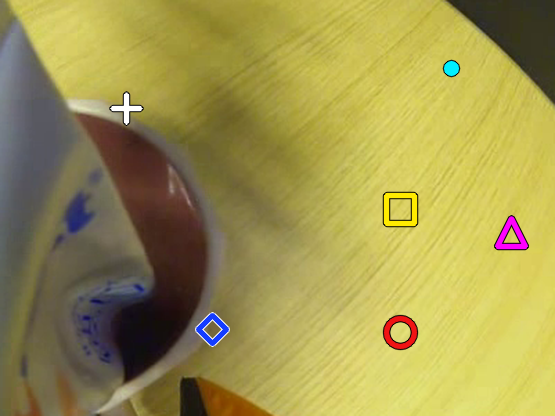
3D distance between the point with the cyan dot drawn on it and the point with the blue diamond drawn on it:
23 cm
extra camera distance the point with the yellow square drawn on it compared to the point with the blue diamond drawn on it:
4 cm
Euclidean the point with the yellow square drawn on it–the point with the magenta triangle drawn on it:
8 cm
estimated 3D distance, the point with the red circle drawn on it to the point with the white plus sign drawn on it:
18 cm
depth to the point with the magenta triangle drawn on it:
24 cm
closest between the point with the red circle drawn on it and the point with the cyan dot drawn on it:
The point with the red circle drawn on it
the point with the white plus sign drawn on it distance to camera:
20 cm
